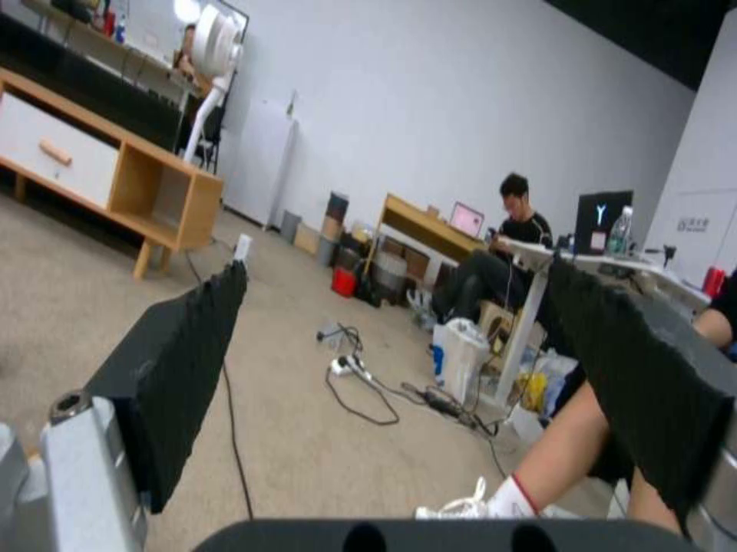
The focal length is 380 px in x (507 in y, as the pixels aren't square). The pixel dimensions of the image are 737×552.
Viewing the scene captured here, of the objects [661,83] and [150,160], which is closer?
[150,160]

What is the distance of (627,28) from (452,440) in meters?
4.877

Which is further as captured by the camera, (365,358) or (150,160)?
(365,358)

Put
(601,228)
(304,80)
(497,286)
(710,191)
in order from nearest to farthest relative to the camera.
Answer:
(601,228) < (497,286) < (710,191) < (304,80)

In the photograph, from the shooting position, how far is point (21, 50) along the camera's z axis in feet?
5.526

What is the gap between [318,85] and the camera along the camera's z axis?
13.890 ft

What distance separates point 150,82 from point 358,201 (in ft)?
7.411

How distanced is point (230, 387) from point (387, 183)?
350.1 centimetres

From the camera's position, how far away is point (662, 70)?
14.835 ft

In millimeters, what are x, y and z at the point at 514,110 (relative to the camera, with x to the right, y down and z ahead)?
(1732, -1508, 4427)

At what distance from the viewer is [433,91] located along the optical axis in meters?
4.338

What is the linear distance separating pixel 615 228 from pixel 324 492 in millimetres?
1675

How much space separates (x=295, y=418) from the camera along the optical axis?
3.720ft

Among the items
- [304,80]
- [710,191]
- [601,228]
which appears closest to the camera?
[601,228]

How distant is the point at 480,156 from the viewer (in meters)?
4.442

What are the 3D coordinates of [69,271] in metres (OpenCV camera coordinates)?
(-1.041, -0.020, 1.290)

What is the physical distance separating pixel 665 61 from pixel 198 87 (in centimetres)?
528.4

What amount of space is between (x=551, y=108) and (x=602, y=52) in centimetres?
79.6

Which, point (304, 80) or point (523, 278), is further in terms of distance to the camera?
point (304, 80)

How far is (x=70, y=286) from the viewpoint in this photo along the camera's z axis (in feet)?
3.939

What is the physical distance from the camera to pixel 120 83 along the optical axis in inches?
68.06

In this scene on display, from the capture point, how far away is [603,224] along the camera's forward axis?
72.92 inches

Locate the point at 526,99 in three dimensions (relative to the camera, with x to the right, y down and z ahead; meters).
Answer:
(1.870, -1.605, 4.428)
